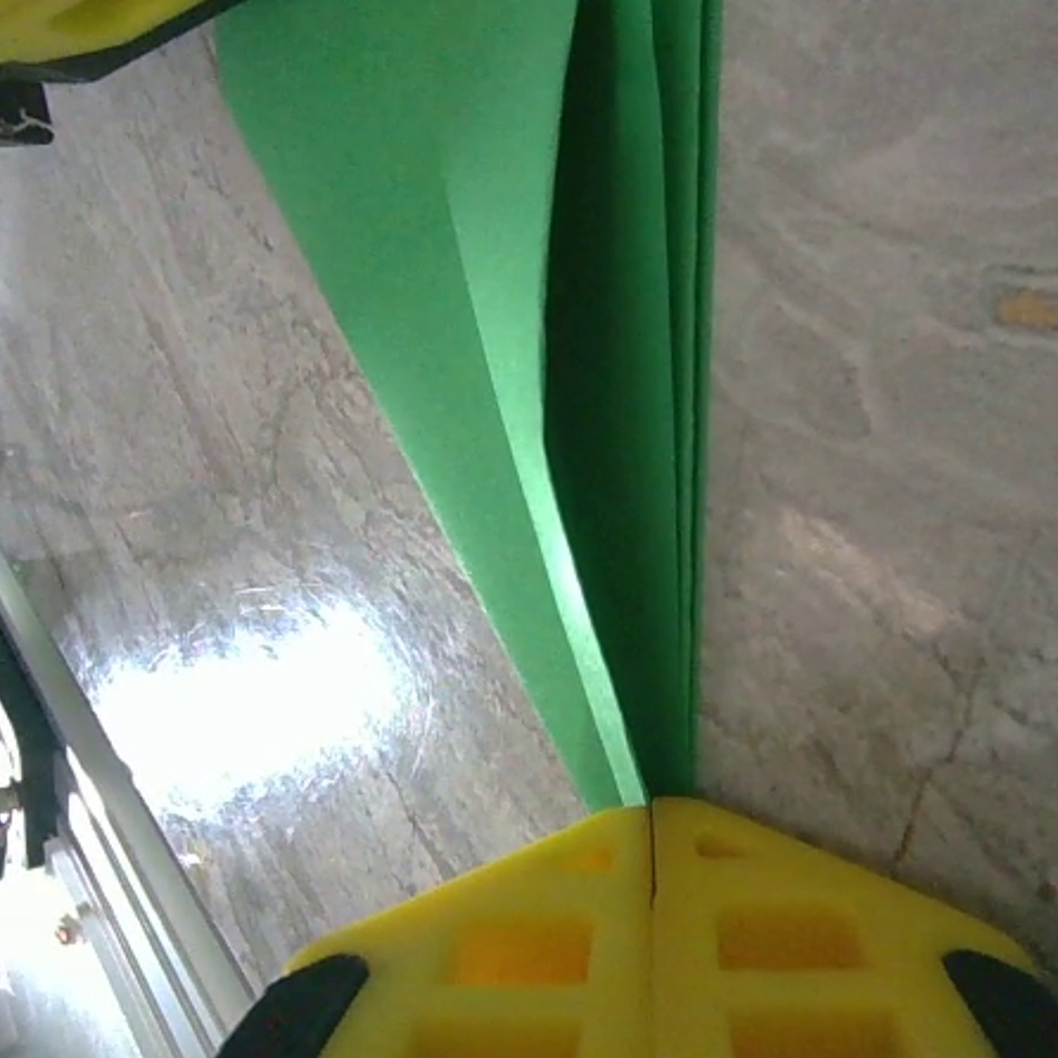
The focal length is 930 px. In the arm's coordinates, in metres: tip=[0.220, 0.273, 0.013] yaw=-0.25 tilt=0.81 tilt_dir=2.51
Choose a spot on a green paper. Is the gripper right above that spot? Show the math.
Green paper: at (402, 86)
Where the gripper would land: (674, 844)
Error right in the picture ≈ -0.036 m
Error up in the picture ≈ 0.081 m
Picture right, in the arm's axes = (cos(yaw), sin(yaw)) = (cos(-0.25), sin(-0.25)) = (0.969, -0.247)
Picture up, in the arm's axes = (-sin(yaw), cos(yaw)) = (0.247, 0.969)
Move = error right · picture right + error up · picture up = -0.036 · (0.969, -0.247) + 0.081 · (0.247, 0.969) = (-0.015, 0.087) m
Goal = tip + move = (0.220, 0.273) + (-0.015, 0.087) = (0.205, 0.360) m
Distance to move = √((-0.015)² + 0.087²) = 0.088 m
Lined up (within 0.02 m)? 0.088 ≥ 0.02, so no
